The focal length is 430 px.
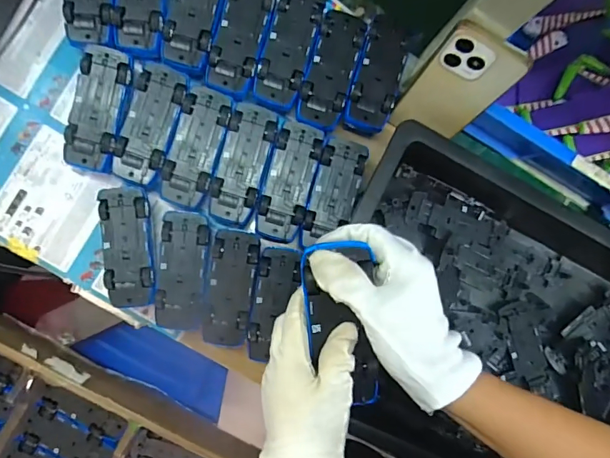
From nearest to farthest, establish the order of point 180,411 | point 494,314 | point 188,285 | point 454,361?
1. point 454,361
2. point 188,285
3. point 494,314
4. point 180,411

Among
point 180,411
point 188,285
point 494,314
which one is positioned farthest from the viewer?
point 180,411

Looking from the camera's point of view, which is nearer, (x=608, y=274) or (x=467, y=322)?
(x=467, y=322)

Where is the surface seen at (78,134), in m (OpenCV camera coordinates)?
(-0.244, -0.100, 0.469)

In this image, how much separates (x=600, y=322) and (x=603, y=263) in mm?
75

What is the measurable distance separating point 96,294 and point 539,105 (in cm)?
57.3

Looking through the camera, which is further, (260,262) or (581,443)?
(260,262)

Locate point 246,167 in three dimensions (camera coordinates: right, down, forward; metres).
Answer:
(-0.066, -0.066, 0.487)

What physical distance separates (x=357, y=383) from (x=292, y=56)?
35.8 centimetres

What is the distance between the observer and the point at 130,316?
1.635 ft

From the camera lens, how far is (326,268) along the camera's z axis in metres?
0.297

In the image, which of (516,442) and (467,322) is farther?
(467,322)

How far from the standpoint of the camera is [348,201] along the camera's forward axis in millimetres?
496

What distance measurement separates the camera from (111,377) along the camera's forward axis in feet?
2.007

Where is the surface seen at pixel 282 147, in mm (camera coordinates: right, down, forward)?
(-25, -88, 489)

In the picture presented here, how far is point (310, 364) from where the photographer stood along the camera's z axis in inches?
12.28

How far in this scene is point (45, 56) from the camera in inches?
20.16

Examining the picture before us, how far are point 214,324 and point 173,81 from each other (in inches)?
10.62

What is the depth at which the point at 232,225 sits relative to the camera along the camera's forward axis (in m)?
0.484

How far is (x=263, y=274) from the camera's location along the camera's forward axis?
47.9 cm

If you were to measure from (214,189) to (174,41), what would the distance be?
165 mm

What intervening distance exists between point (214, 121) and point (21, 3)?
0.854ft

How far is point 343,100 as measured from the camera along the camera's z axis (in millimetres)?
504
